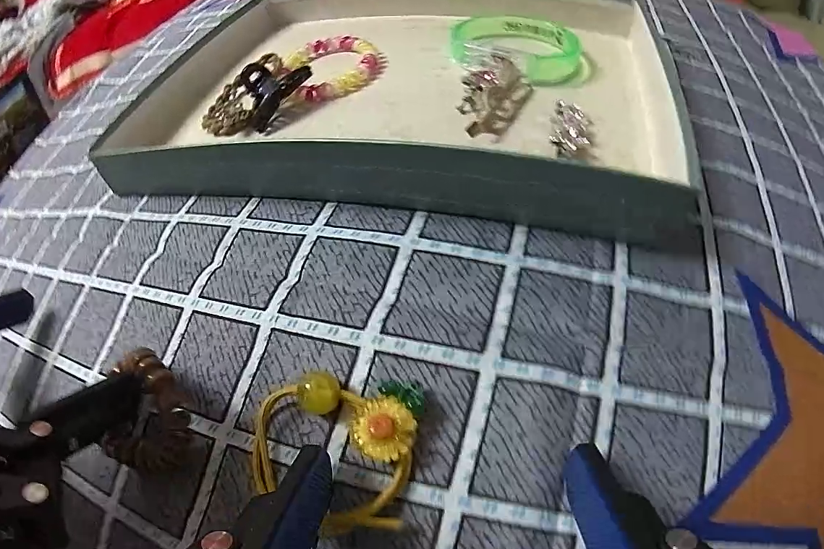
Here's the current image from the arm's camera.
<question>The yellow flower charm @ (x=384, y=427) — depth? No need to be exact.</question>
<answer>Estimated at 0.12 meters.</answer>
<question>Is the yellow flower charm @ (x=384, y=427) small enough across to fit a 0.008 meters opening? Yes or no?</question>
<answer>No</answer>
